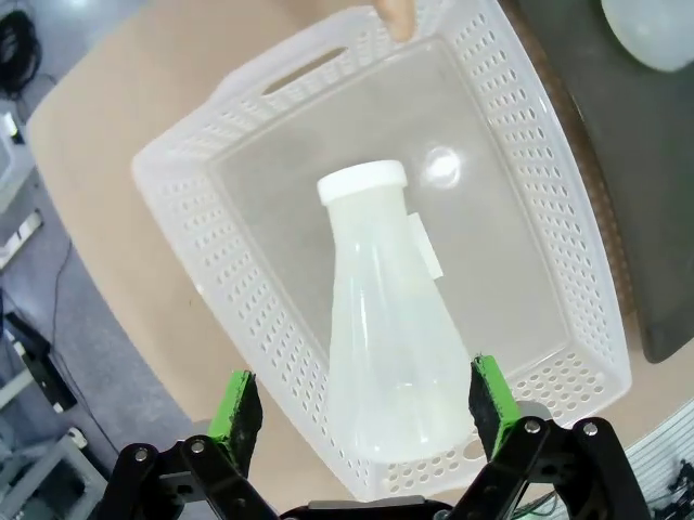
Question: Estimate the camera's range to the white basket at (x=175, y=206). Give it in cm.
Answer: That's 20.0 cm.

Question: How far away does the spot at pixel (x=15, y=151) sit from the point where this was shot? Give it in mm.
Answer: The spot at pixel (x=15, y=151) sits about 1002 mm away.

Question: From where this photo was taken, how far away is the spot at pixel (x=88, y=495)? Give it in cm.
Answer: The spot at pixel (x=88, y=495) sits about 137.5 cm away.

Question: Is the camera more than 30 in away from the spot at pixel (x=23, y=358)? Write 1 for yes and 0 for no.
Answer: 1

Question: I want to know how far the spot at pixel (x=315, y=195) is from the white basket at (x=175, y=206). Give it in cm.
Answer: ~9.5 cm

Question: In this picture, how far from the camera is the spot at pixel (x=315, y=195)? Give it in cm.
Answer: The spot at pixel (x=315, y=195) sits about 25.9 cm away.

